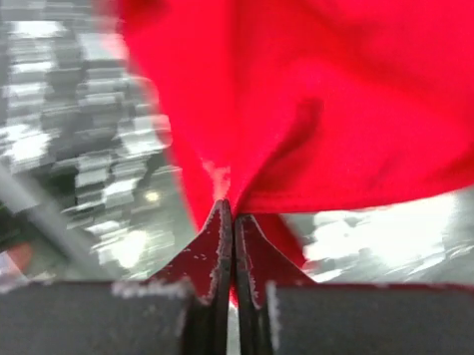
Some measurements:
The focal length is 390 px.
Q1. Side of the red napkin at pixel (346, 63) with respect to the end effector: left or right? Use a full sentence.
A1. The lateral correction needed for the red napkin at pixel (346, 63) is to the right.

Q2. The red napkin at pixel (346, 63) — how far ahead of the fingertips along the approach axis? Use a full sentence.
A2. The red napkin at pixel (346, 63) lies ahead of the gripper tips, along the gripper axis, by 75 mm.

